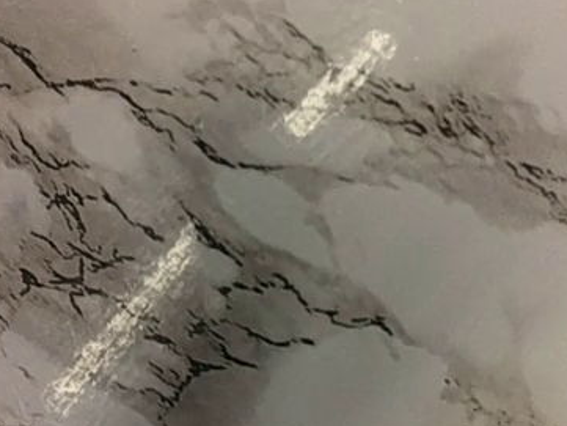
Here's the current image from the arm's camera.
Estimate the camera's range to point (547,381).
11.5 cm
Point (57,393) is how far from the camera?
11.0 cm
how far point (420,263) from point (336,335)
2.3 cm
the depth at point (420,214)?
11.1 cm
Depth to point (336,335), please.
11.2 cm
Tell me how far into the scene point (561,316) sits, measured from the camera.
11.4 cm
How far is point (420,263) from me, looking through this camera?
11.1 cm
